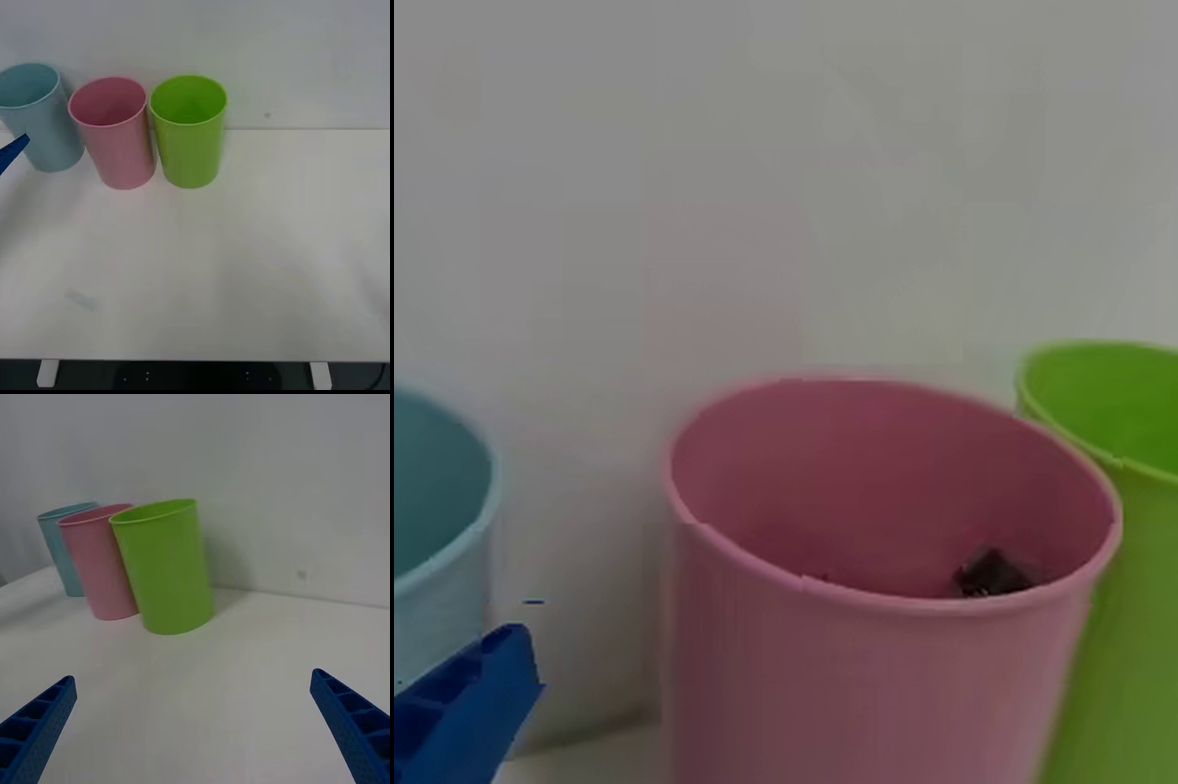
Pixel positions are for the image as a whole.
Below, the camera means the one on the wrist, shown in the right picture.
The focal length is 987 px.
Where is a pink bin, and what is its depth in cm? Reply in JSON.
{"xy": [858, 719], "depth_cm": 29.6}
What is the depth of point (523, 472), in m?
0.428
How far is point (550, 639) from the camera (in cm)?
47.0
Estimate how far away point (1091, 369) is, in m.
0.515
